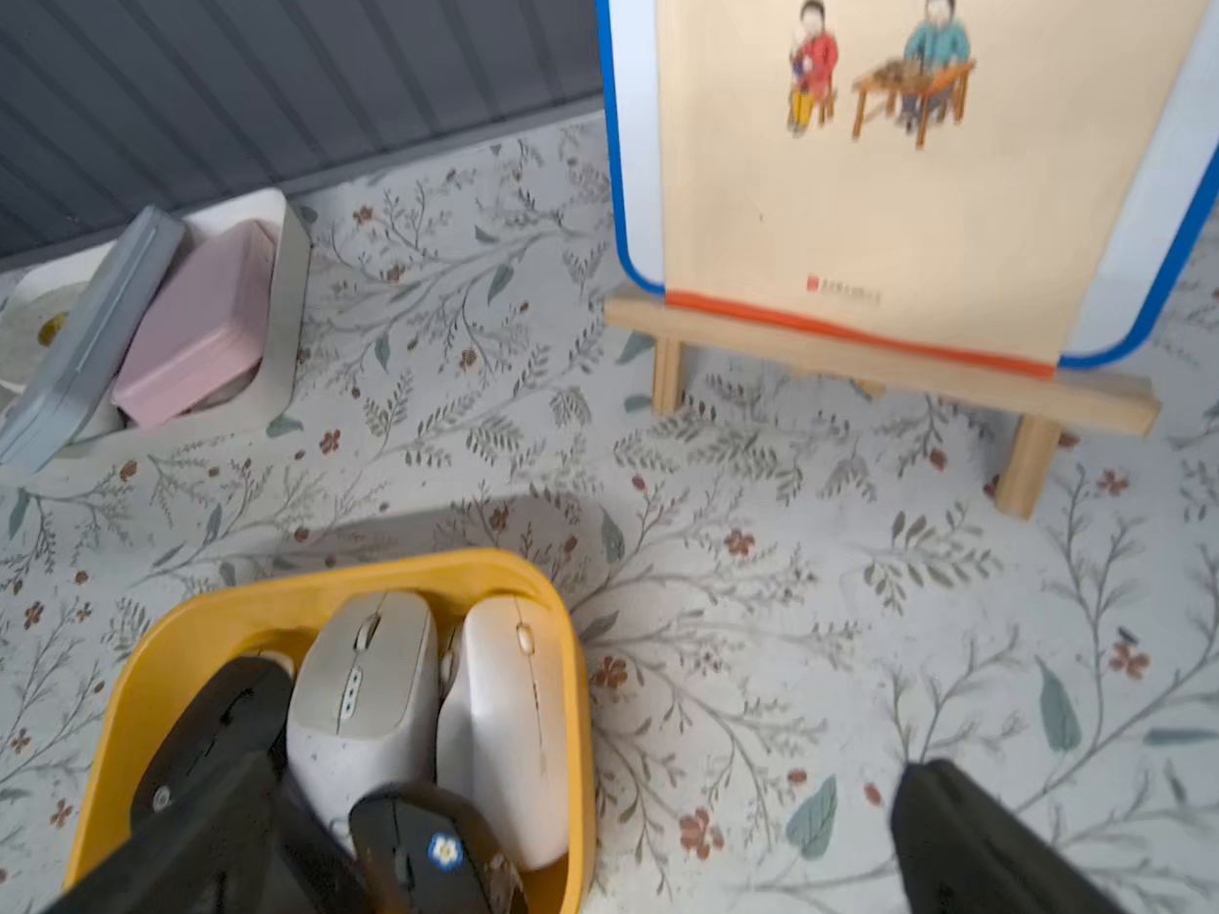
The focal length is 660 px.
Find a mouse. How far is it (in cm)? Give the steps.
Pixel: (504, 736)
Edge pixels: (438, 732), (571, 733)
Apparent size = sqrt((571 - 438)^2 + (733 - 732)^2) = 133 px
Actual size ≈ 6.0 cm
Depth = focal length * actual size / apparent size = 660 * 6.0 / 133 = 29.8 cm
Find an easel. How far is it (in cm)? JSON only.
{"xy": [1105, 401], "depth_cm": 24.2}
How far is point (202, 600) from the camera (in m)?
0.349
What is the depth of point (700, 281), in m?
0.303
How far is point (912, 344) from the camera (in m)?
0.267
